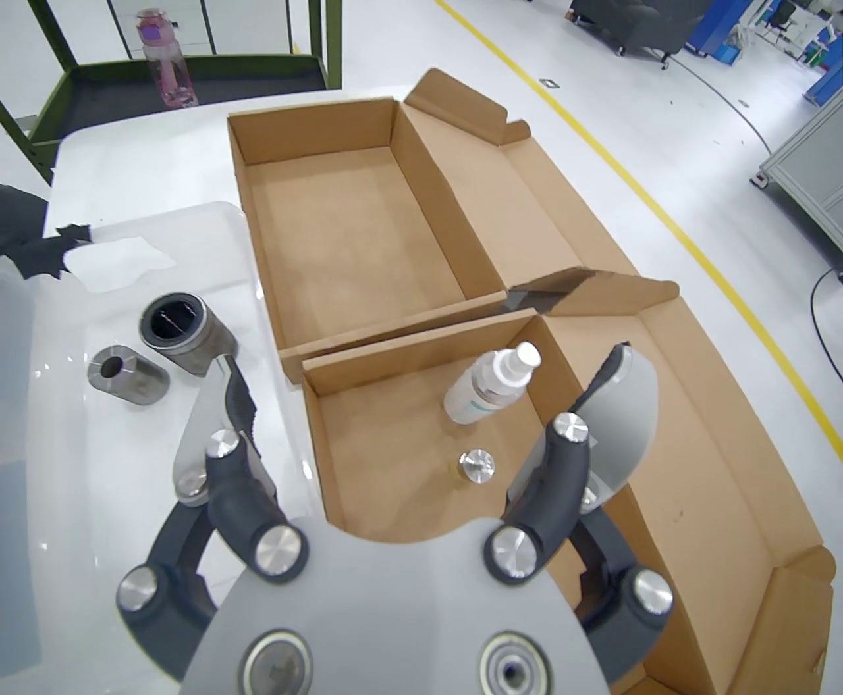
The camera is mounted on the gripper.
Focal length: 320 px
**In the real world, how wide is the small round metal cap at (477, 462)?**
The true width of the small round metal cap at (477, 462) is 31 mm.

**What's the distance to the small round metal cap at (477, 462) from the camera position?**
Seen from the camera, the small round metal cap at (477, 462) lies at a depth of 246 mm.

